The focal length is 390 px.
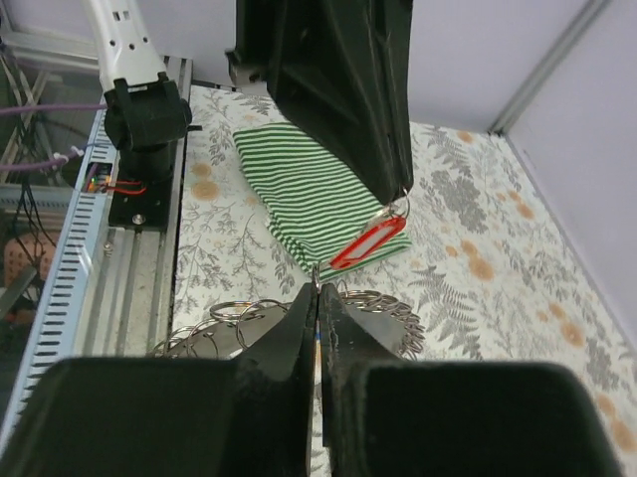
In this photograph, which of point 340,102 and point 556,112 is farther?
point 556,112

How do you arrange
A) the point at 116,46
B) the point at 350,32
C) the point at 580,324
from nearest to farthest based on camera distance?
the point at 350,32
the point at 116,46
the point at 580,324

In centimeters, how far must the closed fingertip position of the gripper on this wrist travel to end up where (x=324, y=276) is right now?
37.7

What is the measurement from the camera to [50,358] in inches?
15.02

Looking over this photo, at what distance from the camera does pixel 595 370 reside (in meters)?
0.58

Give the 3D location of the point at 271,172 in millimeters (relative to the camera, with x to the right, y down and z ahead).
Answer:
(-78, -109, 602)

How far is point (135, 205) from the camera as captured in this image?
505mm

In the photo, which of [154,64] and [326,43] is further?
[154,64]

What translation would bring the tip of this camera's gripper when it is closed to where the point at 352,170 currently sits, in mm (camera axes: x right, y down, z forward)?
(15, -53, 36)

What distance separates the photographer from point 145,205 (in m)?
0.51

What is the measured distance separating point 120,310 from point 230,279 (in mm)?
128

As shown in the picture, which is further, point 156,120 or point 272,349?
point 156,120

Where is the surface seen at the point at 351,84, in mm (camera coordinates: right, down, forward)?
(12, -63, 156)

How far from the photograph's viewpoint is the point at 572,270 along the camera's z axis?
2.303ft

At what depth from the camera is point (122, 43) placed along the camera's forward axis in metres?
0.41

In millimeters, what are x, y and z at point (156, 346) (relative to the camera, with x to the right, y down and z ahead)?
(-174, 109, 409)

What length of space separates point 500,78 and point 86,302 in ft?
2.94

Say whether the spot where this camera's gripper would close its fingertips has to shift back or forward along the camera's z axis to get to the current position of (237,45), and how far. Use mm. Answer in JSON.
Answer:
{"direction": "forward", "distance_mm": 33}

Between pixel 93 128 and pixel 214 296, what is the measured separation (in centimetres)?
32.5

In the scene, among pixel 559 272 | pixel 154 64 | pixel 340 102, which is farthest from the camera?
pixel 559 272

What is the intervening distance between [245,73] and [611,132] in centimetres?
78.2

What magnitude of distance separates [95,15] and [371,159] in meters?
0.39

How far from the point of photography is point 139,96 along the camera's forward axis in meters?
0.42

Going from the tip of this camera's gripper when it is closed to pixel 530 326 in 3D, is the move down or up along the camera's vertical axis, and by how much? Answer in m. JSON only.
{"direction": "down", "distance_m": 0.110}

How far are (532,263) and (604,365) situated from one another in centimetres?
18.7

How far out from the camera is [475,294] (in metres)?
0.60

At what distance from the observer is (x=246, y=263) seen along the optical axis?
0.51 meters
